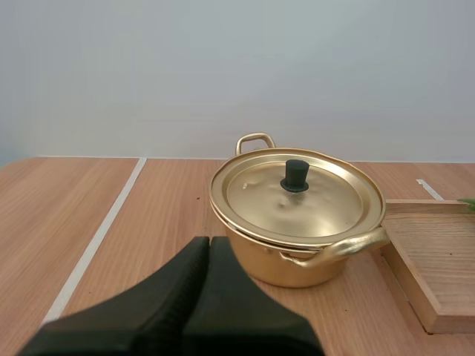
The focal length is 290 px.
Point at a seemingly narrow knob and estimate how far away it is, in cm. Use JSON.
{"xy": [295, 176], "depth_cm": 27.0}
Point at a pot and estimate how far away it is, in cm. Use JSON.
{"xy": [282, 268], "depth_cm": 24.5}
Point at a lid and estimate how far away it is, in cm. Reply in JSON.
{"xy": [319, 207], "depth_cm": 25.8}
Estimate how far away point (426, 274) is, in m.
0.278
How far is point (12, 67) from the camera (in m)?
0.409
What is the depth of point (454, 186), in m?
0.438
